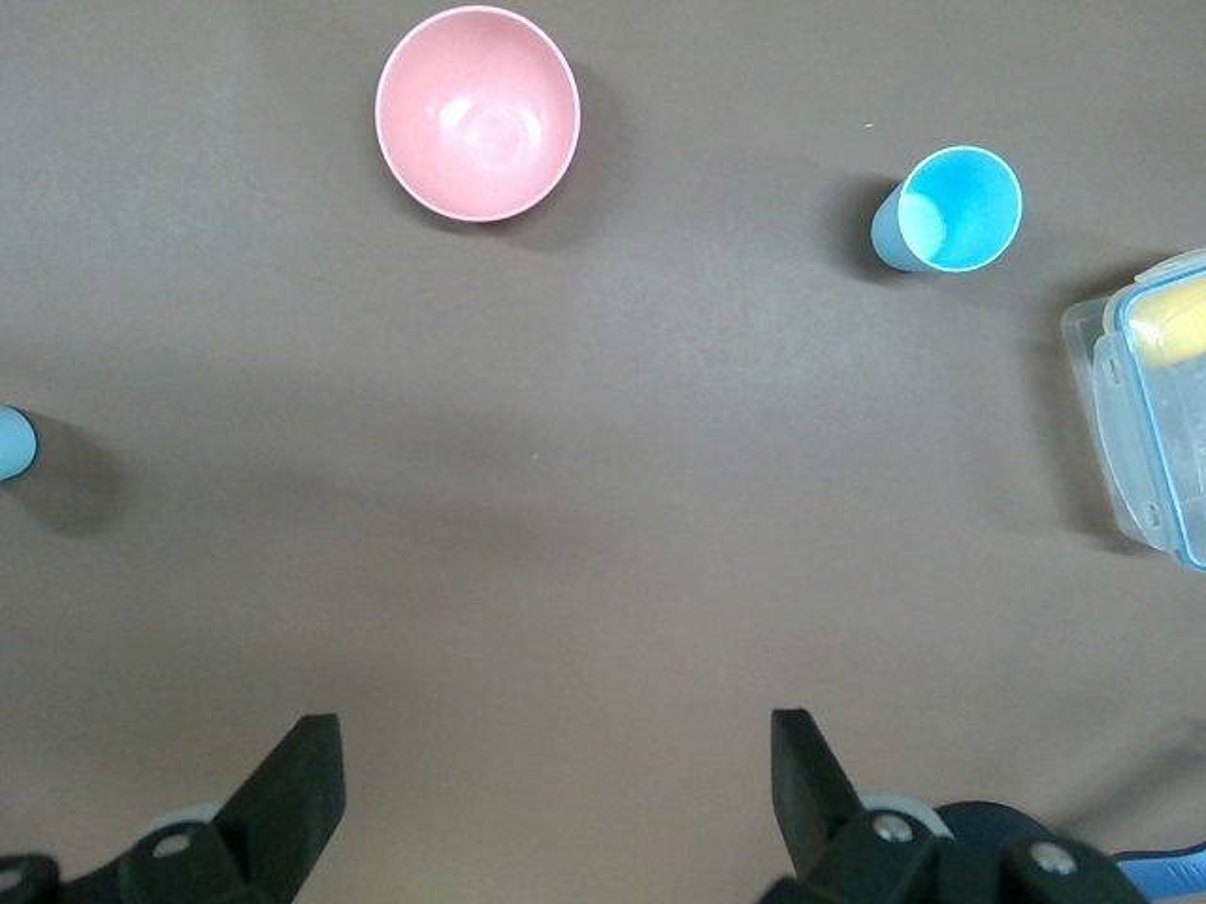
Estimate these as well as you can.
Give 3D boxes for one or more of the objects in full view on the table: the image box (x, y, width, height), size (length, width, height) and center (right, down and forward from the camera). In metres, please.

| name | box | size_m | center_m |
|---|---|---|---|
| blue cup | [871, 147, 152, 126] | [0.079, 0.075, 0.067] | [0.224, -0.159, 0.489] |
| pink bowl | [375, 6, 205, 216] | [0.132, 0.125, 0.050] | [-0.082, -0.224, 0.497] |

